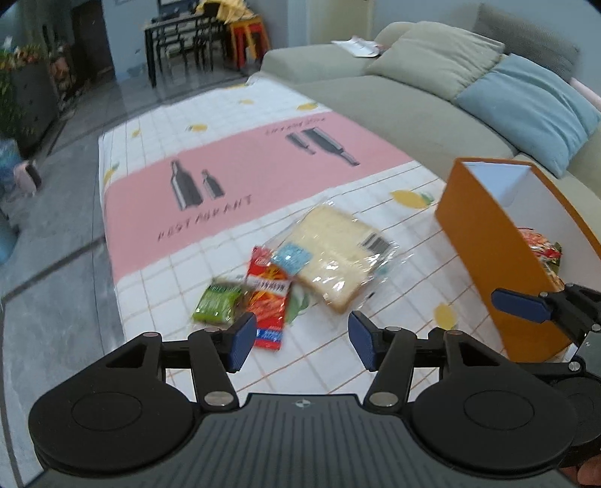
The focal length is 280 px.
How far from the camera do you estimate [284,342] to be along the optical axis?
0.984ft

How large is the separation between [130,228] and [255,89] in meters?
0.67

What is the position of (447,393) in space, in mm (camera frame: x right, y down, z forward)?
(37, 36, 57)

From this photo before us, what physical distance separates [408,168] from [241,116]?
1.470 feet

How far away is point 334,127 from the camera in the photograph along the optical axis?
0.63 metres

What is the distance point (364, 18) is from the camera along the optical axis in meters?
2.00

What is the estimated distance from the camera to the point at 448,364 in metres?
0.07

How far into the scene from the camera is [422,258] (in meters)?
0.38

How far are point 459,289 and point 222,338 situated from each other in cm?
34.3

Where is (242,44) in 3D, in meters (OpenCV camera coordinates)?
(-0.585, -2.025, 2.166)

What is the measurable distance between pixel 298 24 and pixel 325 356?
107.01 inches

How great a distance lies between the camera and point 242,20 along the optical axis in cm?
193.5

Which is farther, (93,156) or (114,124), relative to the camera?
(114,124)

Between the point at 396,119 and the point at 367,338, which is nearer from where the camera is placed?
the point at 367,338

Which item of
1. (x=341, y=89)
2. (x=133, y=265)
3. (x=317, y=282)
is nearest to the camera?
(x=317, y=282)

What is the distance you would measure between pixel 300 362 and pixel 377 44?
4.807ft

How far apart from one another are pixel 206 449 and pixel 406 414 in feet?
0.15

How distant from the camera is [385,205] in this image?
446 mm

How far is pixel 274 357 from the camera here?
288 millimetres

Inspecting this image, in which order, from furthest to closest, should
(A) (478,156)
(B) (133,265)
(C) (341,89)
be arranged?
(C) (341,89)
(A) (478,156)
(B) (133,265)

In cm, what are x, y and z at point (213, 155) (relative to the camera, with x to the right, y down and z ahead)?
(-18.6, -20.2, 54.7)

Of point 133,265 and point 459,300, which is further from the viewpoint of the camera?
point 133,265

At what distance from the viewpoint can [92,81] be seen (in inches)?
125.26
